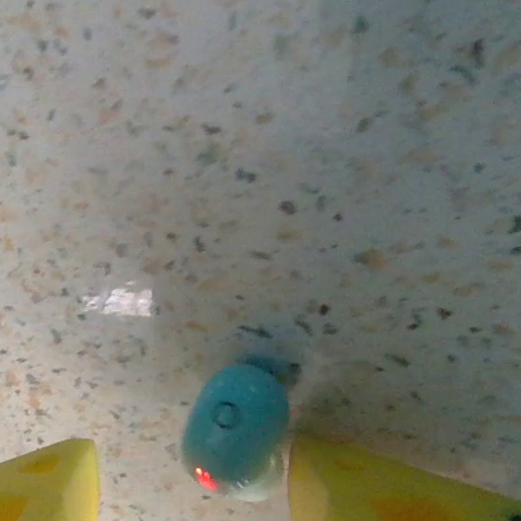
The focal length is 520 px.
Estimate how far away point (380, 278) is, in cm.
7.5
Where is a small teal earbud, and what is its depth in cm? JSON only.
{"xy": [238, 425], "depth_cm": 8.2}
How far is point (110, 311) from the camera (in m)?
0.097
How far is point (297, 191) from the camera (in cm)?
7.4
